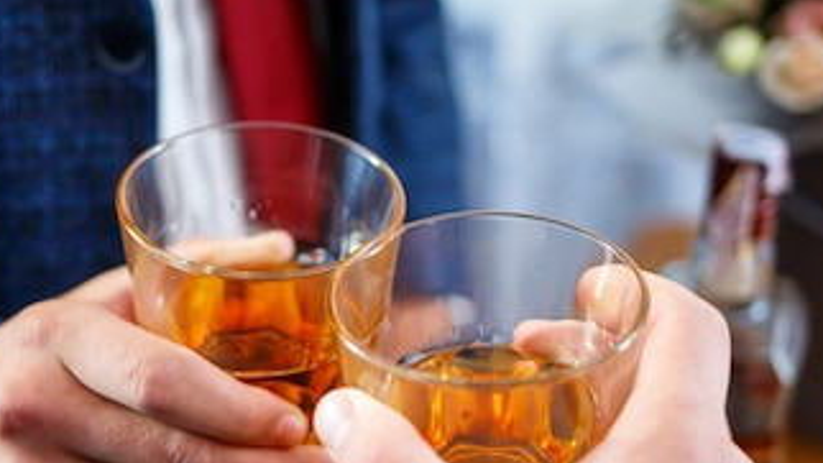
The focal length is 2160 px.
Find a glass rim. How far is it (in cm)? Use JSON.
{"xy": [538, 377], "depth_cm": 57.9}
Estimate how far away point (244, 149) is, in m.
0.721
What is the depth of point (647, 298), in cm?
58.9
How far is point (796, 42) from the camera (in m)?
0.867
